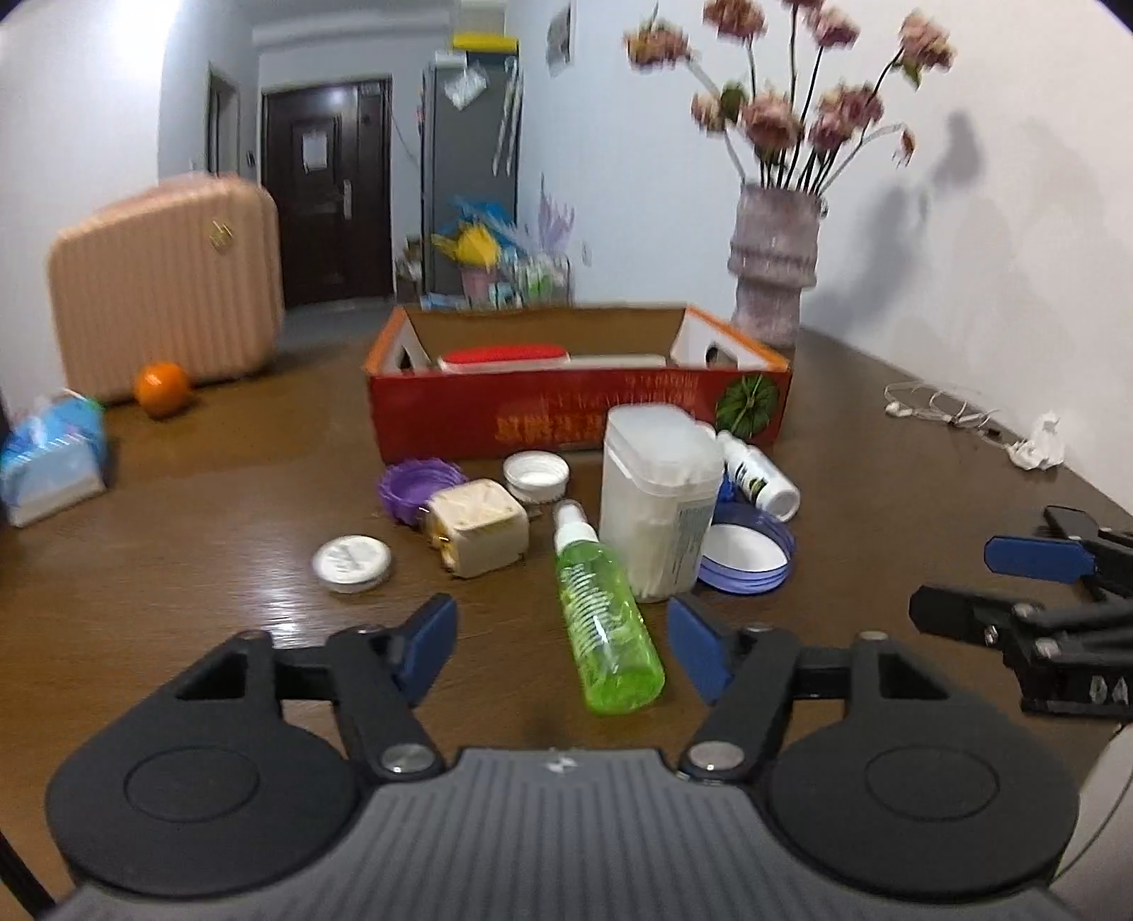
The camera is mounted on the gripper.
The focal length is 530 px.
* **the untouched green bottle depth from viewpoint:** 20.8 cm
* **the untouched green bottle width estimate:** 3.2 cm
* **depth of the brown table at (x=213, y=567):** 26.4 cm
